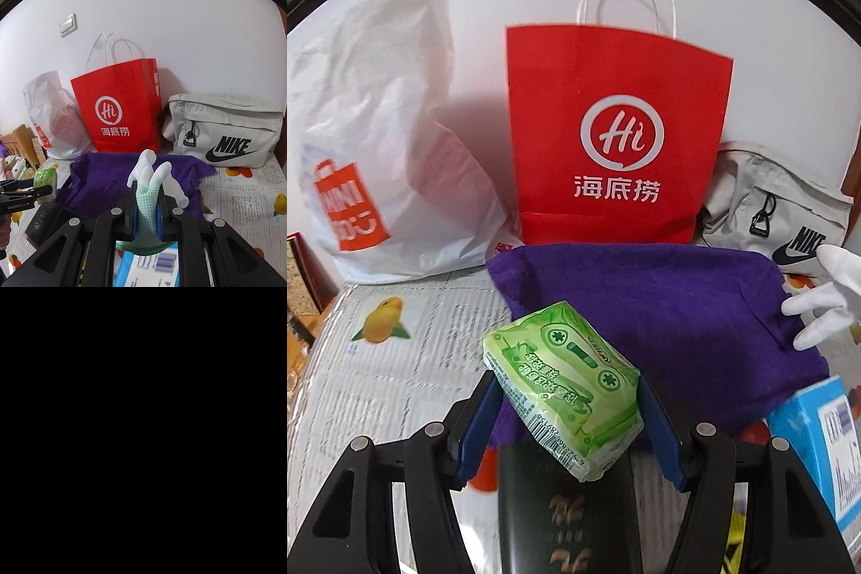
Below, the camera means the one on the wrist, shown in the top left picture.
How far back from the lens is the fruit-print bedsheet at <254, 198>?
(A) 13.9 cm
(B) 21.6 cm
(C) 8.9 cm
(B) 21.6 cm
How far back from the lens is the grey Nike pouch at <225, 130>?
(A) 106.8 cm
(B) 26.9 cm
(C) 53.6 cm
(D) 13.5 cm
(B) 26.9 cm
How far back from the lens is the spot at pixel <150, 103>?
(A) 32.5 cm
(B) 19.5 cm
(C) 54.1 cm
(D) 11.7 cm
(A) 32.5 cm
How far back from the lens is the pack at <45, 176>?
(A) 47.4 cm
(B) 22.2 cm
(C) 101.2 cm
(B) 22.2 cm
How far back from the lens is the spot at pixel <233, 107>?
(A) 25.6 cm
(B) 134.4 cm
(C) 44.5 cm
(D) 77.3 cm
(A) 25.6 cm
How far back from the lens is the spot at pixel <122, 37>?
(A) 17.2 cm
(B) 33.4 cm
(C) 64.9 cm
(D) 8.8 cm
(B) 33.4 cm
